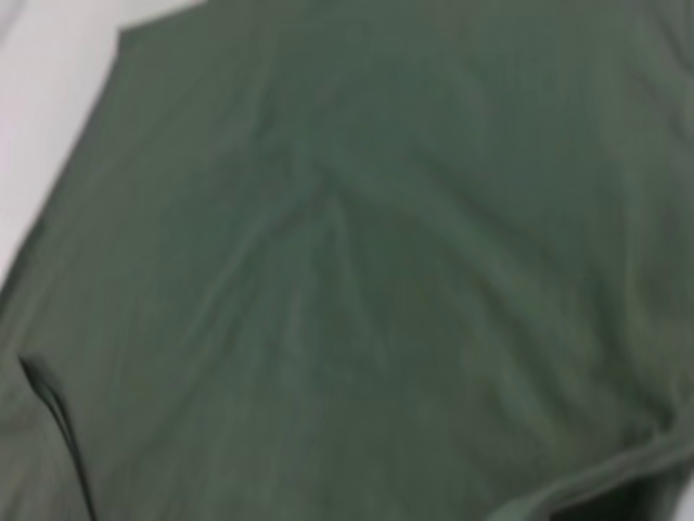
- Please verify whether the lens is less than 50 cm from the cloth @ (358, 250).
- Yes.
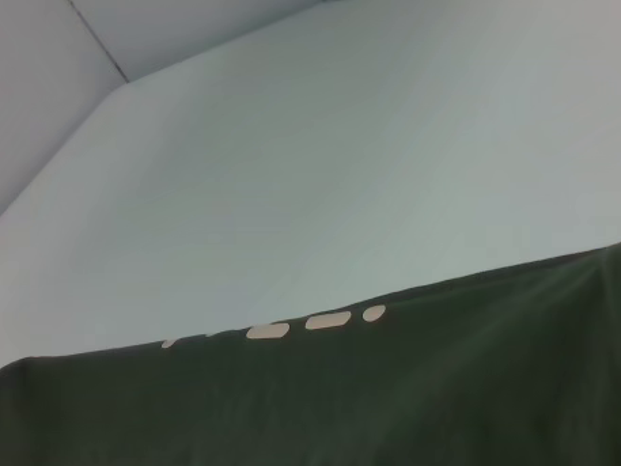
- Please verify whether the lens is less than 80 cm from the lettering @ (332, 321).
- Yes.
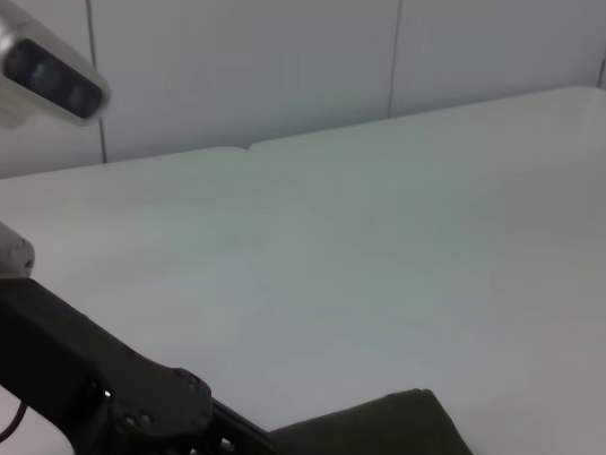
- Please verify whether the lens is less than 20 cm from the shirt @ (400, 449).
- No.
